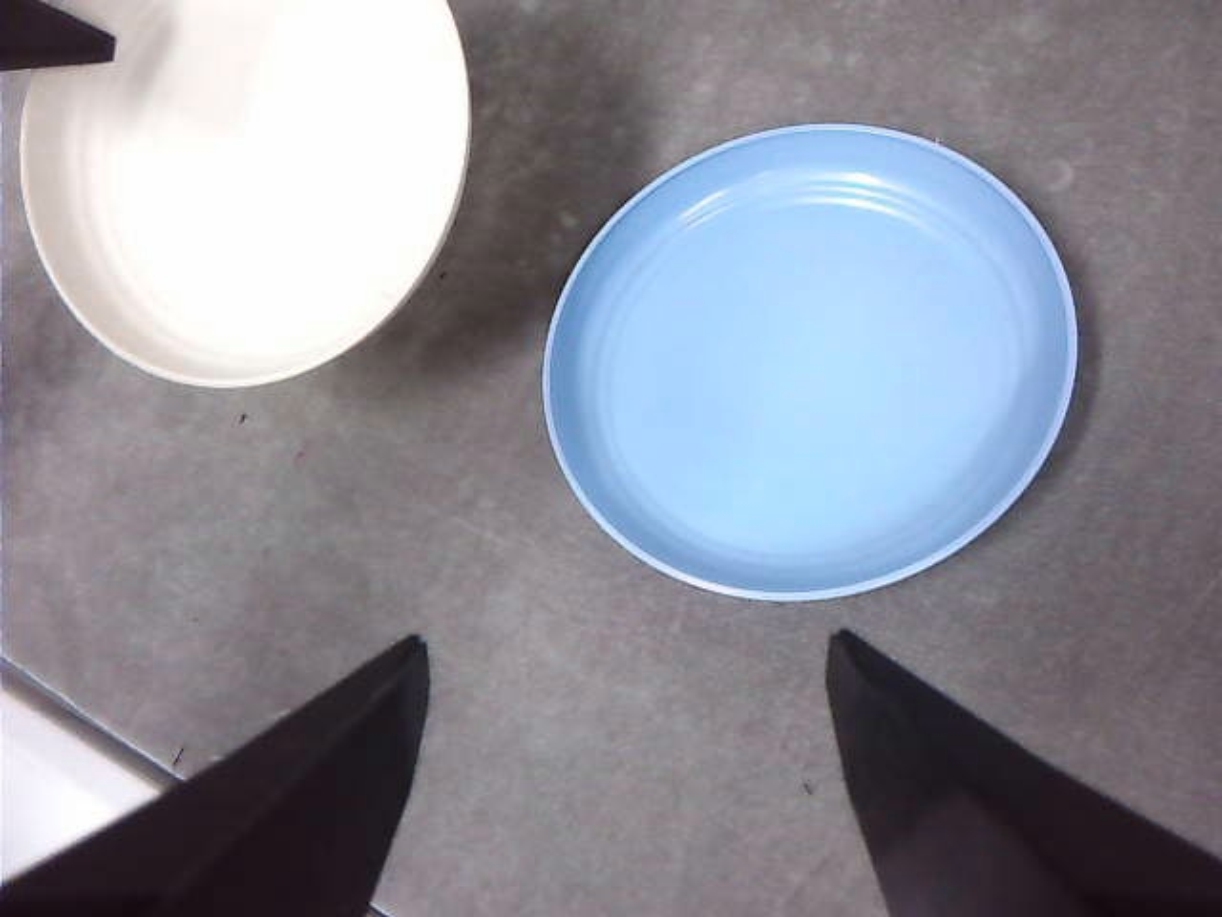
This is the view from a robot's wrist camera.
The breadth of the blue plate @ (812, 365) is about 20.1cm.
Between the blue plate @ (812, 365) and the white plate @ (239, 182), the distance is 25.2cm.
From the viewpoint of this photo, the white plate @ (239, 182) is 36.5cm away.
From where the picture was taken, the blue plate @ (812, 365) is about 34.7cm away.
